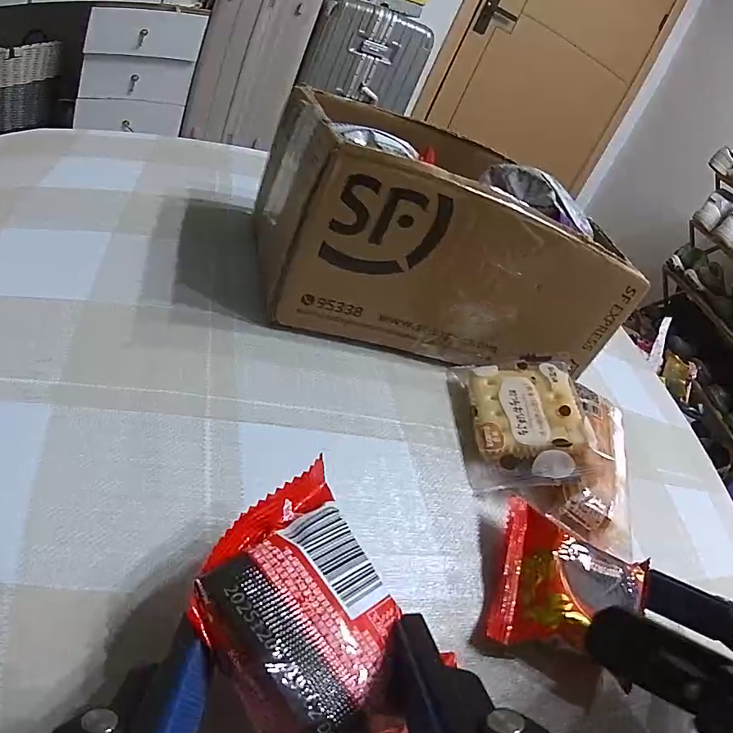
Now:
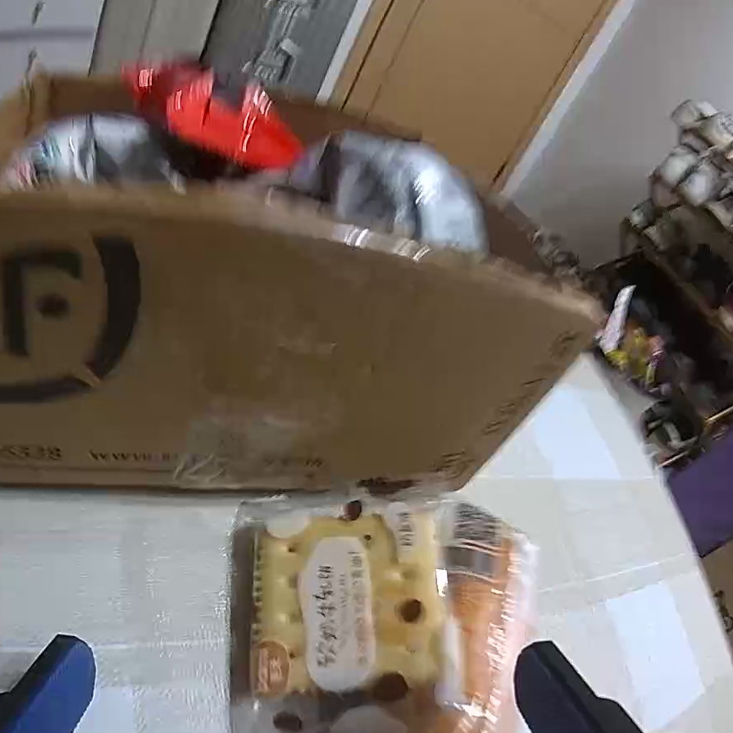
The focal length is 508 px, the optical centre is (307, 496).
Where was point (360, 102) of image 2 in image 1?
hidden
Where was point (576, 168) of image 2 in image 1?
[620, 212]
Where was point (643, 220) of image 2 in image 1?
[683, 263]
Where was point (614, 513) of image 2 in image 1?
[672, 470]
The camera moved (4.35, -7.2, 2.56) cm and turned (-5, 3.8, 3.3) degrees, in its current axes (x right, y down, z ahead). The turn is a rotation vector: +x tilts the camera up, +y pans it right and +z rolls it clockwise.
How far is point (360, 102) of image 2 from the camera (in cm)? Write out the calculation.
Match in image 1: hidden, so can't triangulate
Depth ≈ 158.7 cm
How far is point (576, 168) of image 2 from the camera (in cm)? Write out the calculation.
Match in image 1: (620, 212)
Lens distortion: too large to triangulate
Depth ≈ 167.7 cm
